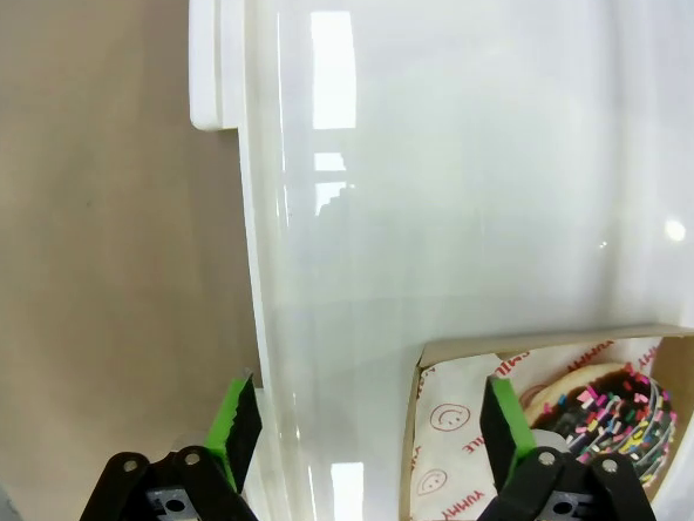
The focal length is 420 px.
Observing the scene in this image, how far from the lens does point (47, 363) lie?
0.612 ft

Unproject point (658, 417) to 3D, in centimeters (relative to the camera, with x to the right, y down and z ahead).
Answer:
(13.6, 6.7, 14.1)

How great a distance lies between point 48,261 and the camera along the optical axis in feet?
0.563

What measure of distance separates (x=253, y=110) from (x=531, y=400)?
0.519ft

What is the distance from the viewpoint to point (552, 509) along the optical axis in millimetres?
89

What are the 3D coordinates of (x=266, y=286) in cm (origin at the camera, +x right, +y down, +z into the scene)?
(-3.0, 1.0, 15.7)

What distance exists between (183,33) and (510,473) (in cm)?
19.3

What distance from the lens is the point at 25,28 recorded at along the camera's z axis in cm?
14.2

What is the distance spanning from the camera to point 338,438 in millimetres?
179

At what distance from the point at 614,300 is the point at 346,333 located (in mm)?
119

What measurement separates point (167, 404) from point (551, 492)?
17.4 centimetres

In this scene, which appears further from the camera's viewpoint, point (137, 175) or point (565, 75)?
point (137, 175)

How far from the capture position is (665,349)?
15.4 centimetres

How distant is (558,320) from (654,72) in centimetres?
11.9

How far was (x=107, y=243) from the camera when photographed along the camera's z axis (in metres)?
0.168

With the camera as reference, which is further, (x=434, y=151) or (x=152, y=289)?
(x=152, y=289)

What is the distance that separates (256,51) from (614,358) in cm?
19.0

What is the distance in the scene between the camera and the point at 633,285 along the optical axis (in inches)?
6.32

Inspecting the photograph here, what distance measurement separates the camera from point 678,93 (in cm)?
13.7

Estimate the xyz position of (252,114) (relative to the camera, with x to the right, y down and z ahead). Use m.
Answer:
(-0.032, -0.050, 0.137)

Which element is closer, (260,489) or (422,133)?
(422,133)
